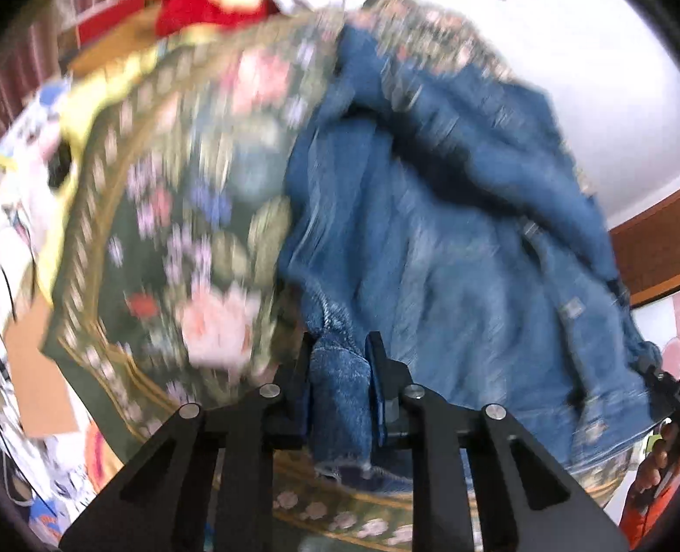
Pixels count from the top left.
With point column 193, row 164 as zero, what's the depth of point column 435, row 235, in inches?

2.2

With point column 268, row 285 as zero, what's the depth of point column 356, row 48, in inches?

0.9

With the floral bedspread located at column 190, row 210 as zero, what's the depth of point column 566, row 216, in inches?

3.1

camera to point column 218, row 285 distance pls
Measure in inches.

5.5

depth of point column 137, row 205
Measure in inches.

4.5

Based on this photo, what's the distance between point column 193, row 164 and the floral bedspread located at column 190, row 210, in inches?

1.0

